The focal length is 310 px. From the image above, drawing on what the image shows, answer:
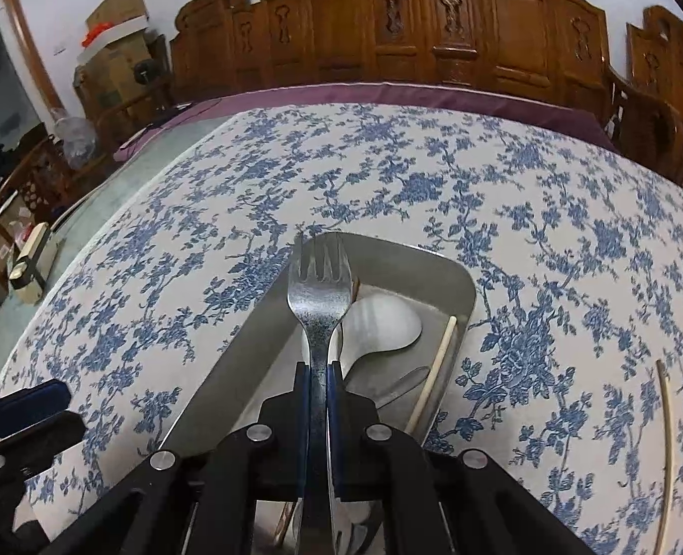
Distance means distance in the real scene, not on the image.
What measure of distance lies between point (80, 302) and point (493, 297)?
0.478m

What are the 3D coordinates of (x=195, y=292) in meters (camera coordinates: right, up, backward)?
(-0.143, -0.014, -0.280)

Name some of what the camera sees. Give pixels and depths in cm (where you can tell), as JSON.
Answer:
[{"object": "steel tray", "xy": [419, 258], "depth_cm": 19.9}, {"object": "single chopstick", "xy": [668, 459]}, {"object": "metal fork", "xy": [319, 288], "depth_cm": 14.4}, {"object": "pale chopstick", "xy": [434, 374], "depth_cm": 19.1}]

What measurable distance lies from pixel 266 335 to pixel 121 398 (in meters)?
0.162

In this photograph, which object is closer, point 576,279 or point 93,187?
point 576,279

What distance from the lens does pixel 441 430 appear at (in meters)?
0.171

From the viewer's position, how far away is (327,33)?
978 millimetres

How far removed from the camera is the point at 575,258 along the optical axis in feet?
0.781

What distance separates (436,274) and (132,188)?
599mm

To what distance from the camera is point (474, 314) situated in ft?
0.723

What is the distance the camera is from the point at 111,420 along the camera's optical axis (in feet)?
0.646

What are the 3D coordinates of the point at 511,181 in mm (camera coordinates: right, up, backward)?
(208, 119, -324)

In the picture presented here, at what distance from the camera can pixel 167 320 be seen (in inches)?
10.36

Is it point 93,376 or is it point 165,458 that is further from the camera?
point 93,376

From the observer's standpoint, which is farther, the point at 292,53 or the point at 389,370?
the point at 292,53

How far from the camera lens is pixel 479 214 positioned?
29.1 cm

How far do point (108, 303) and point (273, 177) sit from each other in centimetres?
27.0

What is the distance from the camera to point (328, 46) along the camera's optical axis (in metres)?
1.015
